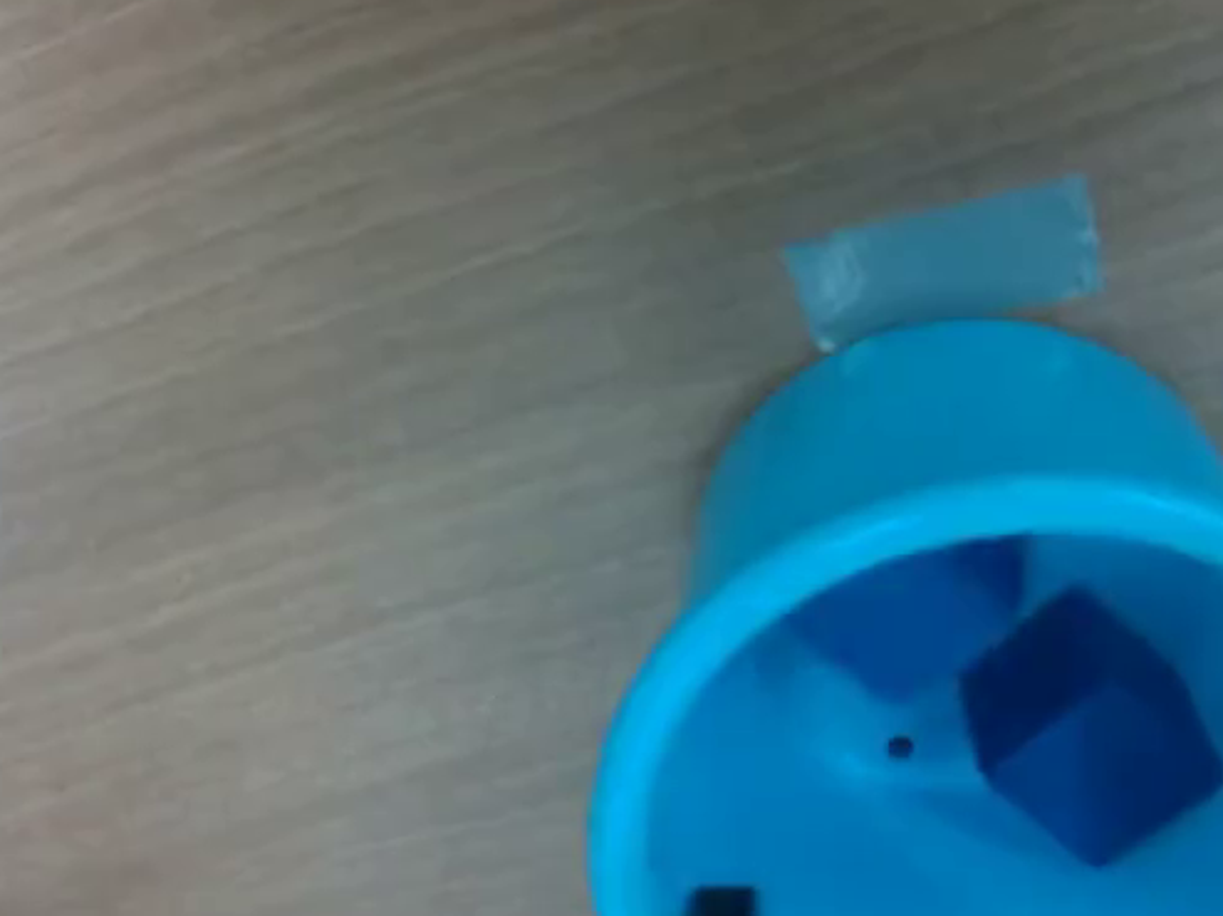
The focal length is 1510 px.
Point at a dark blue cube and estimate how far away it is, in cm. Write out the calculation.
Position in the image: (1088, 734)
Opposite edges: (1017, 630), (1152, 832)
Span in pixels = sqrt((1152 - 1017)^2 + (832 - 630)^2) = 243 px
Physical span ≈ 3.4 cm
Depth = focal length * physical span / span in pixels = 1510 * 3.4 / 243 = 21.1 cm
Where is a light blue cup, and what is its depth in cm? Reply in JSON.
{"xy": [922, 907], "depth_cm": 22.6}
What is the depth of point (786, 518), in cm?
17.0
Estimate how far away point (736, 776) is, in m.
0.223
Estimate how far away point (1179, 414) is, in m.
0.214
